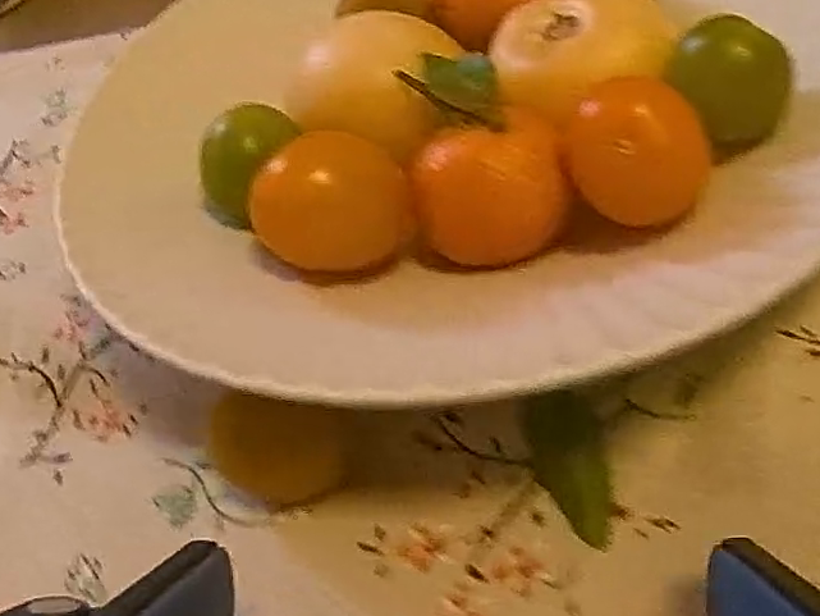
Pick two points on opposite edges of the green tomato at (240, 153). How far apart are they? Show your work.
Actual size ≈ 2.8 cm
Edges: (209, 209), (268, 105)
Size in pixels = sqrt((268 - 209)^2 + (209 - 105)^2) = 120 px
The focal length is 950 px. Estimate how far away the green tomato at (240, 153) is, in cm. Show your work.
Distance from the camera = focal length * actual size / size in pixels = 950 * 2.8 / 120 = 22.2 cm
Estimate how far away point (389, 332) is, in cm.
18.7
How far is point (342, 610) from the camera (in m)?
0.181
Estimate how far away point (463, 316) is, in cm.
19.2
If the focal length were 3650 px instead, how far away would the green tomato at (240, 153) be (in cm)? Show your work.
Distance from the camera = focal length * actual size / size in pixels = 3650 * 2.8 / 120 = 85.2 cm
